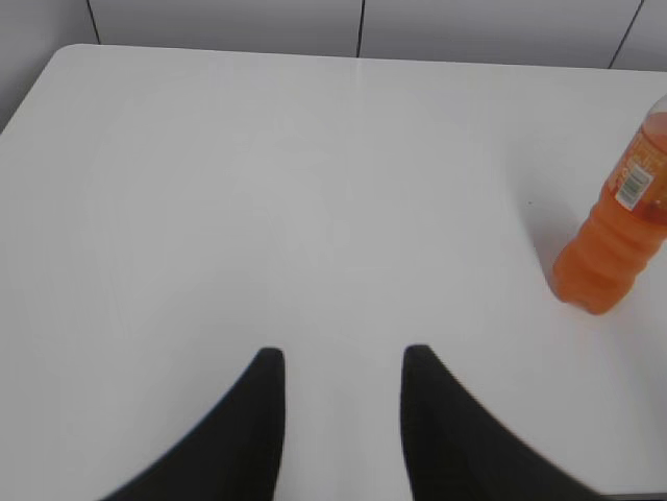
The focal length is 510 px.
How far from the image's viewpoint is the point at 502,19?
0.75 meters

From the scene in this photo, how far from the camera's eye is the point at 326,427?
13.54 inches

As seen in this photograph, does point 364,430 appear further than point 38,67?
No

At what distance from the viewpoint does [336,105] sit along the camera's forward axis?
2.033 ft

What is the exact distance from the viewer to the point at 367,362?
37.9cm

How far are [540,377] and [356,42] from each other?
0.56m

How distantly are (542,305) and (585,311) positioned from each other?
35 millimetres

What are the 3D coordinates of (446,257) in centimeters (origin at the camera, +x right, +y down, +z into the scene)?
(10.1, 2.1, 45.7)

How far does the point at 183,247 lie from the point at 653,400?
1.261 feet

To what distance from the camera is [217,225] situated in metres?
0.47

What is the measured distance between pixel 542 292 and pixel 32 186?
1.552 ft

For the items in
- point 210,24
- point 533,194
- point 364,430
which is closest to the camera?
point 364,430

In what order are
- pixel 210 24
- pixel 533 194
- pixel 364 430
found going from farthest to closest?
pixel 210 24 → pixel 533 194 → pixel 364 430

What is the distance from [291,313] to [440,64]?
0.46 meters

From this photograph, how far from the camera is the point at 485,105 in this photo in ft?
2.09

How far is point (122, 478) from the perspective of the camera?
12.41 inches

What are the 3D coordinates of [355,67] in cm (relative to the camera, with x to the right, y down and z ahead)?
(3.0, -22.2, 68.7)

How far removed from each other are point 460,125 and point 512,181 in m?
0.10

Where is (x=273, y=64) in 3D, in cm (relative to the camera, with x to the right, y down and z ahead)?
(-7.9, -22.4, 68.1)

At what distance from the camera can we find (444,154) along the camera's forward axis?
56.3cm

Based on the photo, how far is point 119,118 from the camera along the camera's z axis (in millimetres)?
573

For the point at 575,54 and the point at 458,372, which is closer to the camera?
the point at 458,372
